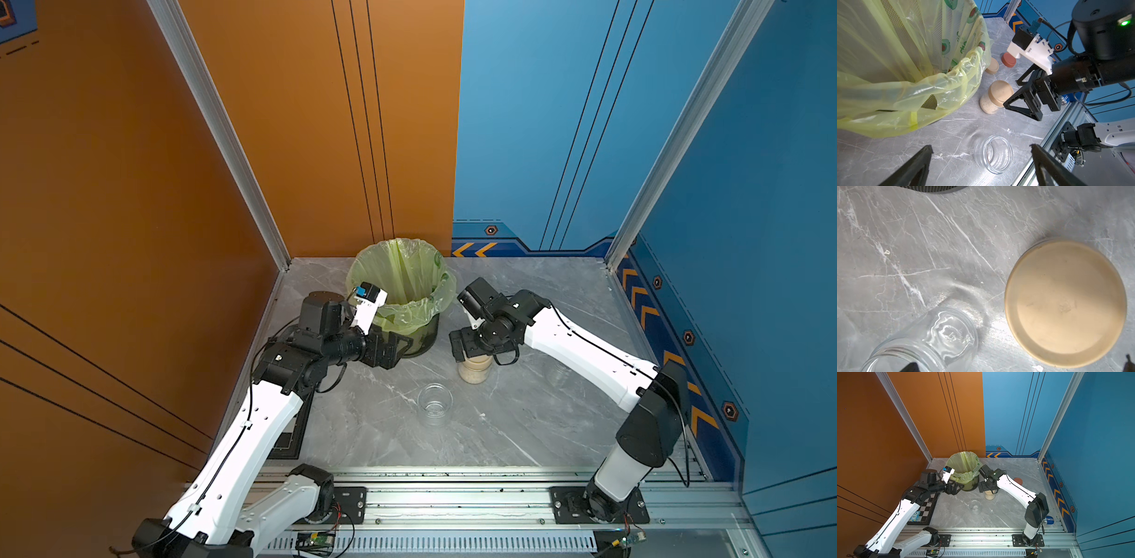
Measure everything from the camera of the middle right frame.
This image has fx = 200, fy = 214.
range to the beige lid seen at [1066, 302]: 13.2 cm
camera depth of the surface at [845, 366]: 36.0 cm
the surface at [1124, 204] camera depth: 20.0 cm
distance camera to the surface at [1104, 370]: 24.5 cm
